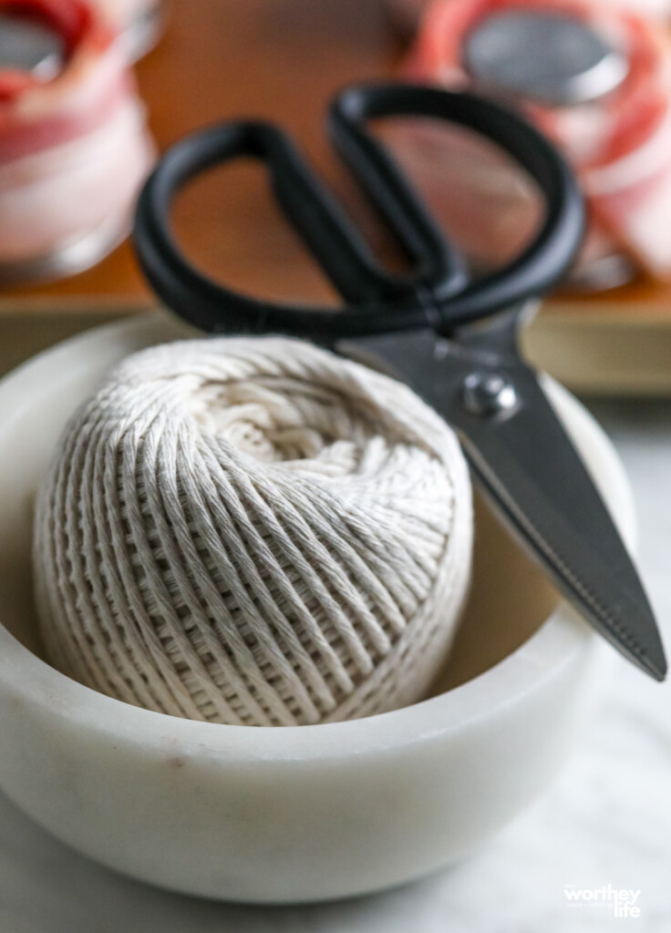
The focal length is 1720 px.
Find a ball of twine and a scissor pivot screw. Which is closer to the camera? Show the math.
Ball of twine: pixel (254, 536), depth ≈ 27.3 cm
Scissor pivot screw: pixel (488, 394), depth ≈ 31.5 cm
Compare the depths: 27.3 < 31.5
Closer: ball of twine
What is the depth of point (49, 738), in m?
0.273
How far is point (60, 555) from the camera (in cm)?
28.5
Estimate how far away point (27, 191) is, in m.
0.379
